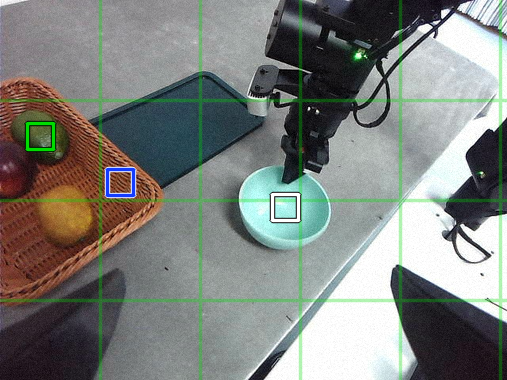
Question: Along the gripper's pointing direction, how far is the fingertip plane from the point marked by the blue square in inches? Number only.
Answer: 12.7

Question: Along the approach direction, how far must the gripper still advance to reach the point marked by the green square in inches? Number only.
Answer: 13.3

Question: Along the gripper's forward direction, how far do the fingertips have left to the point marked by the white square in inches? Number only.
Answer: 14.2

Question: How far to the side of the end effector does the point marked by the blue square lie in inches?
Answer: 6.9 left

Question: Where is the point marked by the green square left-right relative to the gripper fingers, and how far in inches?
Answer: 10.7 left

